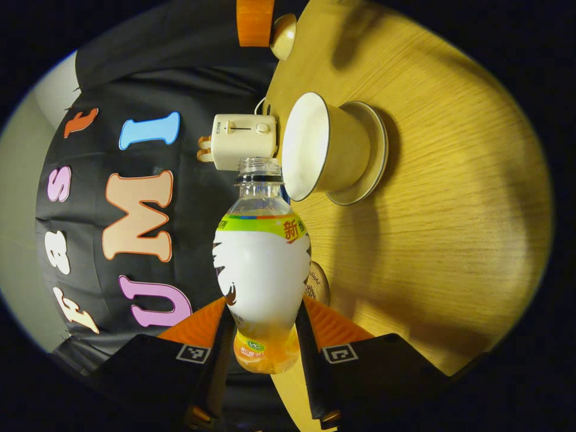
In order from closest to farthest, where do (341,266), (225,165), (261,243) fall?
1. (261,243)
2. (341,266)
3. (225,165)

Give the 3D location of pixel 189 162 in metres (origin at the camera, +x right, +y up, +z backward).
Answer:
(-0.371, 0.239, -0.642)

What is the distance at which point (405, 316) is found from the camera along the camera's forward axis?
0.322 ft

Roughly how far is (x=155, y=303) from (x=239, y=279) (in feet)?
2.32

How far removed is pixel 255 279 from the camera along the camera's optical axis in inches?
3.45

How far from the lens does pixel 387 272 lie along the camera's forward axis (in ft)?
0.41

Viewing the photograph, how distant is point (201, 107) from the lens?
65.9 centimetres

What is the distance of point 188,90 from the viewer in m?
0.65

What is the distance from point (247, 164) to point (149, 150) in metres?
0.77

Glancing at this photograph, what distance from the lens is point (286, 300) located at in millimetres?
94

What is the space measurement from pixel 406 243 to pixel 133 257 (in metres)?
0.77

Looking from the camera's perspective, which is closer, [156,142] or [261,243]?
[261,243]

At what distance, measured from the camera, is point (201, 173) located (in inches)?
25.58

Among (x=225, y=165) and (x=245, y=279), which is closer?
(x=245, y=279)

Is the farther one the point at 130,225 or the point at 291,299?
the point at 130,225

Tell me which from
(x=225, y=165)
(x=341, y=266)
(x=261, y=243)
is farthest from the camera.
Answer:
(x=225, y=165)

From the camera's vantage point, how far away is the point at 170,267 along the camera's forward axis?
1.815 feet

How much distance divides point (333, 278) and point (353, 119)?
17.3cm

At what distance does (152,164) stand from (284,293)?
2.561 feet

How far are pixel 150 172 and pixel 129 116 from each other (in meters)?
0.43

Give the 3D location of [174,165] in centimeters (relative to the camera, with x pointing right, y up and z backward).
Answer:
(-43.2, 22.8, -62.3)

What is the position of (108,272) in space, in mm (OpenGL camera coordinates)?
(-678, -246, -463)

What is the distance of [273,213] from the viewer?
95mm
